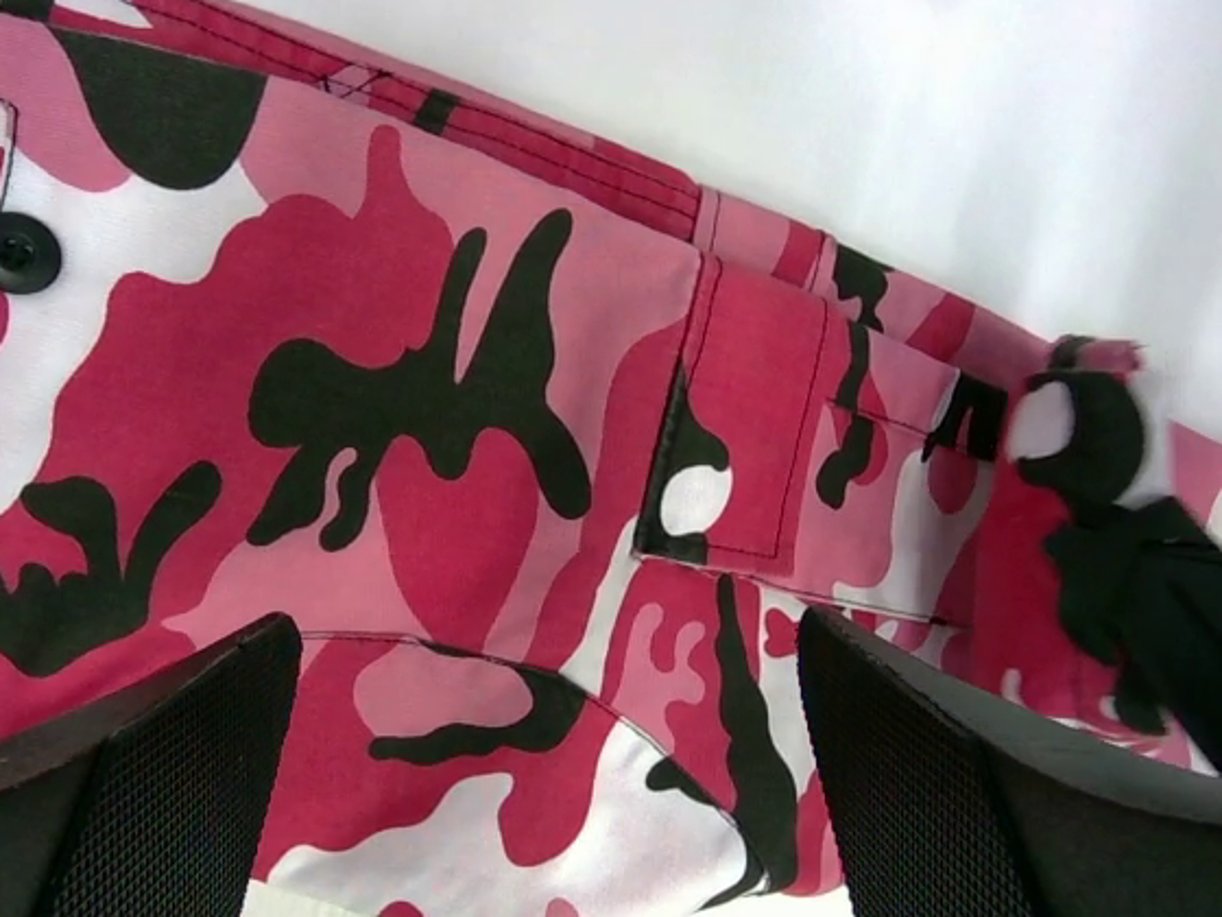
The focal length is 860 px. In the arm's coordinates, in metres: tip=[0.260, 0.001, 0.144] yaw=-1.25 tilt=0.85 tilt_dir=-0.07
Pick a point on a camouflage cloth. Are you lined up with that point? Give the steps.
Camouflage cloth: pixel (393, 363)
Where the gripper would land if it went straight down: (394, 544)
Error right in the image: about 0.002 m
Error up in the image: about 0.052 m
Image right, in the arm's axes = (cos(yaw), sin(yaw)) = (cos(-1.25), sin(-1.25)) = (0.315, -0.949)
Image up, in the arm's axes = (-sin(yaw), cos(yaw)) = (0.949, 0.315)
Move = error right * image right + error up * image up = 0.002 * (0.315, -0.949) + 0.052 * (0.949, 0.315) = (0.050, 0.014) m
Target = tip + move = (0.260, 0.001) + (0.050, 0.014) = (0.310, 0.015) m
Length of the move = sqrt(0.050^2 + 0.014^2) = 0.052 m
Lined up (within 0.02 m)? 0.052 >= 0.02, so no
